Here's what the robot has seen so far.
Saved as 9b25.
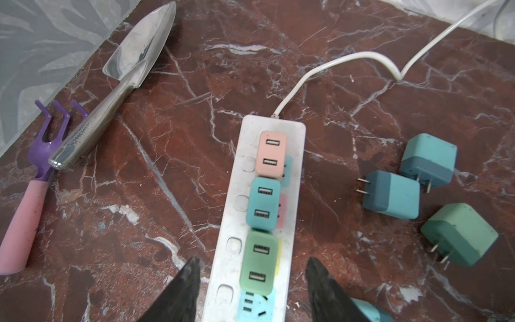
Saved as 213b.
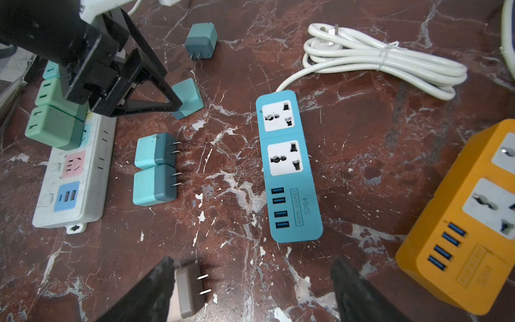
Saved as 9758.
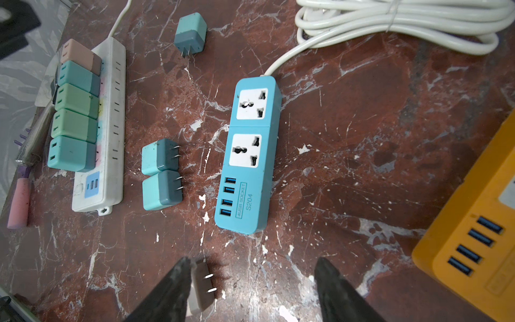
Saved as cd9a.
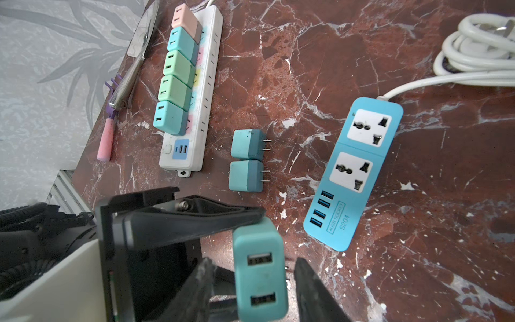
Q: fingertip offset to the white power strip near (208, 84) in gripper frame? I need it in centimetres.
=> left: 8.2 cm; up: 5.9 cm; forward: 29.4 cm
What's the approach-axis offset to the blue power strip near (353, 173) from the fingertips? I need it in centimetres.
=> 11.0 cm
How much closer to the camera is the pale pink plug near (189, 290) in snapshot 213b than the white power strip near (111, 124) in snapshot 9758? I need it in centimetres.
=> 12.7 cm
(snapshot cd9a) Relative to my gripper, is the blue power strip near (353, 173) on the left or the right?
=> right
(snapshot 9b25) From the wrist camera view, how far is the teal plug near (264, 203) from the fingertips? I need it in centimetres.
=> 6.2 cm
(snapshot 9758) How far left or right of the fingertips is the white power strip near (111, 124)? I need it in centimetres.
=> left: 23.8 cm
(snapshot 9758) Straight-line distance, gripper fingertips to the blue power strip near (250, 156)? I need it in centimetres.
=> 11.2 cm
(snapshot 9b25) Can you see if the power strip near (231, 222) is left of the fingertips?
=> yes
